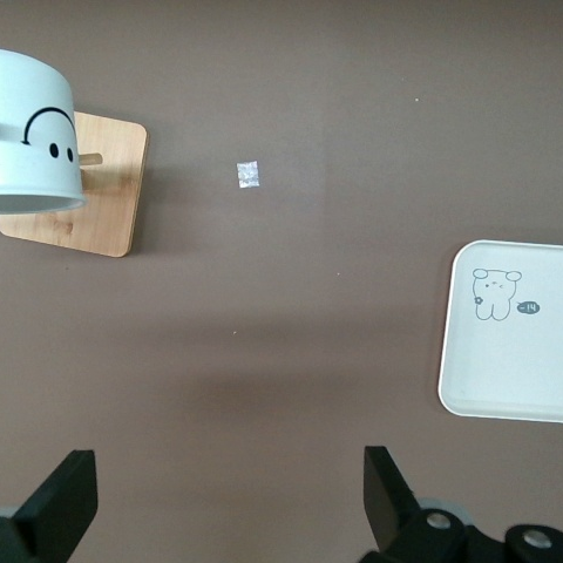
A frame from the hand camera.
Question: The small pale scrap or the cup — which is the hand nearer to?
Answer: the cup

